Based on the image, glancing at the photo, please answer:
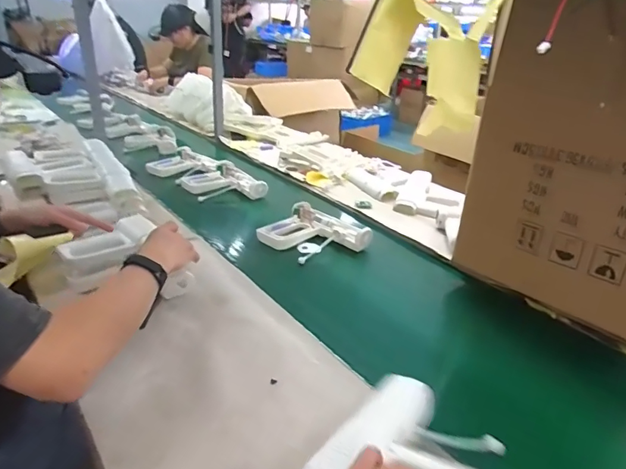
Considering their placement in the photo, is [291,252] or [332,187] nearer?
[291,252]

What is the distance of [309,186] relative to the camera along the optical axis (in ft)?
4.53

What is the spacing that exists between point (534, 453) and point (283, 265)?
58.4 cm

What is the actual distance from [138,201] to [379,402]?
769 mm

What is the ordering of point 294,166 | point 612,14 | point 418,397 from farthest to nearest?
point 294,166 > point 612,14 > point 418,397

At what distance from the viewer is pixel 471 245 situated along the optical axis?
87.8 cm

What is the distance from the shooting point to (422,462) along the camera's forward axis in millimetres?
454

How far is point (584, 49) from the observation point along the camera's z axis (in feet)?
2.25

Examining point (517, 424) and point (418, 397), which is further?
point (517, 424)

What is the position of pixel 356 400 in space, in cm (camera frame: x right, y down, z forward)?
(6.3, 24.0, 66.8)

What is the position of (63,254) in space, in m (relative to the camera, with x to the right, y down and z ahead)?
(-0.459, 0.037, 0.850)

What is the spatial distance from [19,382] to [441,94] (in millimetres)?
511

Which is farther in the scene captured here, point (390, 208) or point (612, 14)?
point (390, 208)

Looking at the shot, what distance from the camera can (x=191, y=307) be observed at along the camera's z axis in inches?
30.22

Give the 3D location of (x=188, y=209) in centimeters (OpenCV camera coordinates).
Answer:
(-35.8, -7.3, 132.7)

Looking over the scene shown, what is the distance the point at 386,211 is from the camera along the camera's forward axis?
123.5 centimetres

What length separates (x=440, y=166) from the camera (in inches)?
78.84

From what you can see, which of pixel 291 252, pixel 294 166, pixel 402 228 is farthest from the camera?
pixel 294 166

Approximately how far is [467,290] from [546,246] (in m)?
0.22

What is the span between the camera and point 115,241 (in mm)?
917

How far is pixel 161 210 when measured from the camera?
45.48 inches

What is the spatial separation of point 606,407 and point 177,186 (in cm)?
117.0

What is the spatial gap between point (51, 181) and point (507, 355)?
1.07 meters
